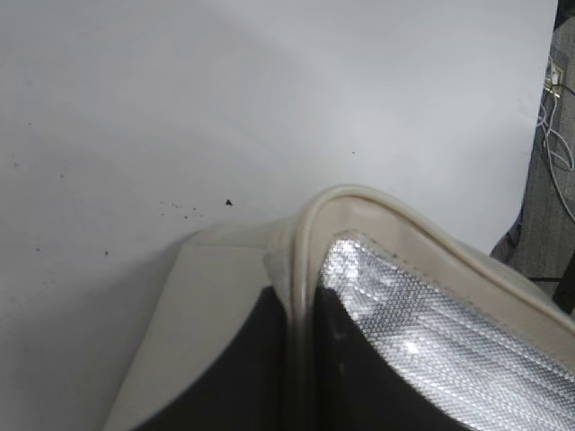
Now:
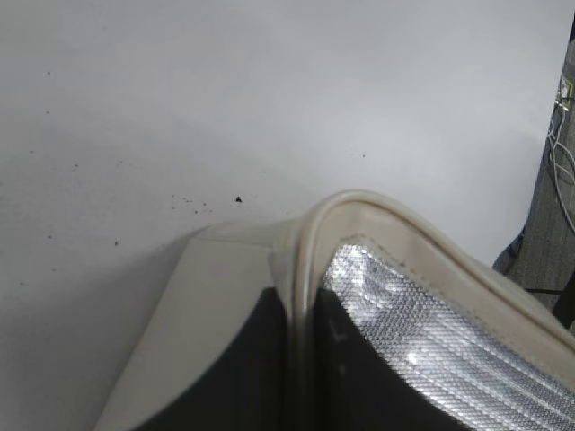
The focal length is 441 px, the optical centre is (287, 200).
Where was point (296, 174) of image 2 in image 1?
[286, 174]
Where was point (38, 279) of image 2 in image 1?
[28, 293]
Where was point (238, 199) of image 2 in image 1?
[228, 202]
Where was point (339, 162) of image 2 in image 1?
[329, 159]
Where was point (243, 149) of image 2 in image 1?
[231, 151]
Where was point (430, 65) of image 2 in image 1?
[416, 59]
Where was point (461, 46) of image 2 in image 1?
[446, 38]
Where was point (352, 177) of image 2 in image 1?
[343, 174]
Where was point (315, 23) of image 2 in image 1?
[298, 22]
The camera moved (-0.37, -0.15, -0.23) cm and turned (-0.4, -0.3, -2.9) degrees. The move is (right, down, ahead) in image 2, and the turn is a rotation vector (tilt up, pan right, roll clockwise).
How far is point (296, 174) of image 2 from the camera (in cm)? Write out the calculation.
In image 1: (286, 174)
Lens distortion: small
Corrected for the turn = (286, 174) rotated by (0.4, 0.3, 2.9) degrees = (290, 171)
Shift in x = 290 - 296 = -6 px, too small to triangulate
Depth by eye: about 27.0 cm
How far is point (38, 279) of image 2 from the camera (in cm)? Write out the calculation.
In image 1: (28, 293)
Lens distortion: small
Corrected for the turn = (28, 293) rotated by (0.4, 0.3, 2.9) degrees = (27, 276)
Shift in x = 27 - 38 = -11 px
Pixels from centre = 27 - 287 = -260 px
Depth = (focal length * move right - pixels from centre * move ahead) / shift = (441 * (-0.37) - (-260) * (-0.23)) / (-11) = (-163.17 - 59.8) / (-11) = -222.97 / (-11) = 20.3 cm
